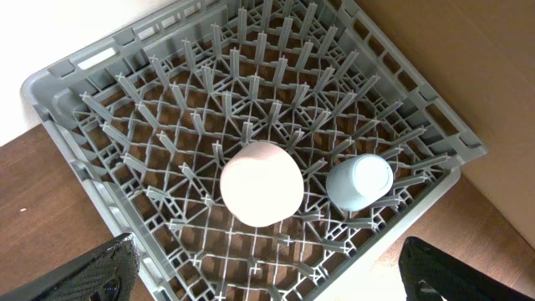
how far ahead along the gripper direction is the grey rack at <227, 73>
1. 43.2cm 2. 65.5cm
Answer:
1
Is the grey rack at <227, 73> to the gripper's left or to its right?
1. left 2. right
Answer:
1
